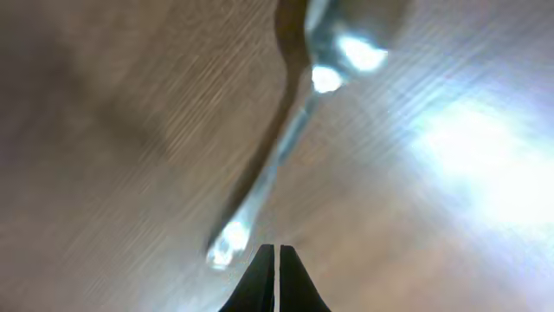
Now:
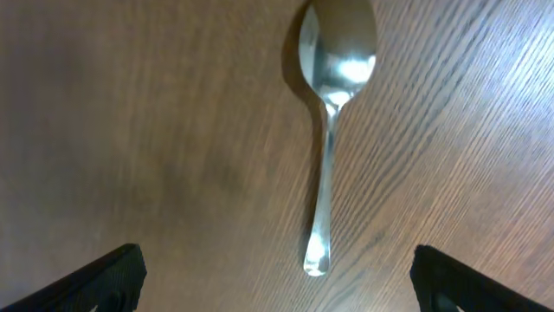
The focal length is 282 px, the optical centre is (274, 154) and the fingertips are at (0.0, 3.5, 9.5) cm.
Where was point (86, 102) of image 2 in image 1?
out of view
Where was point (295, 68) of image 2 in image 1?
[296, 9]
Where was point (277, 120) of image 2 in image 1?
[243, 69]
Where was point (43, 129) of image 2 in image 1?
out of view
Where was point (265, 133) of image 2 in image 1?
[220, 81]
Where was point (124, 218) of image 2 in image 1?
out of view
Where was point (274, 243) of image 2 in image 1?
[182, 219]
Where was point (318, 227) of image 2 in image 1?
[244, 215]
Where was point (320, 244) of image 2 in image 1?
[239, 234]
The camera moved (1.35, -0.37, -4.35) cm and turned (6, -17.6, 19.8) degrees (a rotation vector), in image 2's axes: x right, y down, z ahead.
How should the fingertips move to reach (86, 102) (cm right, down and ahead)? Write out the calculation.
Same point in image 1: out of view, so can't triangulate
Estimated depth ≈ 18.4 cm
Right of the camera ≈ -12.4 cm
Down from the camera ≈ -3.5 cm
From the fingertips = (right, down, depth) - fingertips = (-12.4, -3.5, 18.4) - (0.0, 3.5, 9.5) = (-12.4, -7.0, 8.9) cm
Between the fingers? no
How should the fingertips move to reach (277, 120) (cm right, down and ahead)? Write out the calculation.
Same point in image 1: (243, 69)
Lens distortion: small
Without the rotation = (243, 69) rotated by (-6, 17.6, -19.8) degrees = (307, 100)
Parallax in x = 307 - 277 = 30 px
Pixels from centre = 307 - 274 = 33 px
Depth = (focal length · move right - pixels from centre · move ahead) / parallax = (282 · 1.35 - 33 · (-4.35)) / 30 = (380.7 - (-143.55)) / 30 = 524.25 / 30 = 17.5 cm
Right of the camera = (x - centre x) · depth / focal length = (277 - 274) · 17.5 / 282 = 0.2 cm
Down from the camera = (y - centre y) · depth / focal length = (120 - 154) · 17.5 / 282 = -2.1 cm
From the fingertips = (right, down, depth) - fingertips = (0.2, -2.1, 17.5) - (0.0, 3.5, 9.5) = (0.2, -5.6, 8.0) cm
Between the fingers? no
